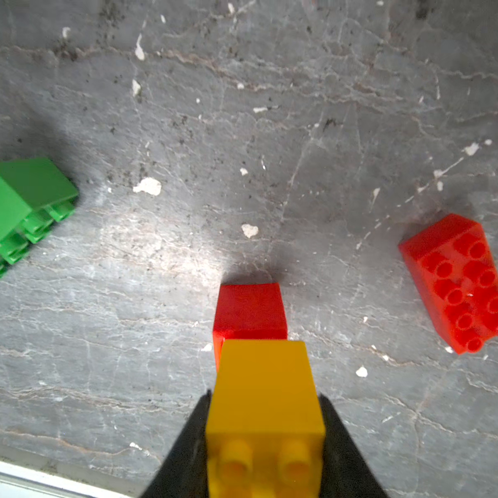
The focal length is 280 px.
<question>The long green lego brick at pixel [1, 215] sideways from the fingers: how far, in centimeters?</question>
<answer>Left: 9.9 cm.</answer>
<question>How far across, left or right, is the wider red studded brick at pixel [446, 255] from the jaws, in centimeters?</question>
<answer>Right: 8.5 cm.</answer>
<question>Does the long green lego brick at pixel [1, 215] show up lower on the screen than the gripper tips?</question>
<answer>No.</answer>
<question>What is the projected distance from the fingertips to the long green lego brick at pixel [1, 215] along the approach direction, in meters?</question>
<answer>0.034 m.</answer>
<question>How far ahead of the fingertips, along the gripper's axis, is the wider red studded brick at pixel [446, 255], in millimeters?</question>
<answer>56 mm.</answer>
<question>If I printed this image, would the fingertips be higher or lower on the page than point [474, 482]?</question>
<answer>Higher.</answer>
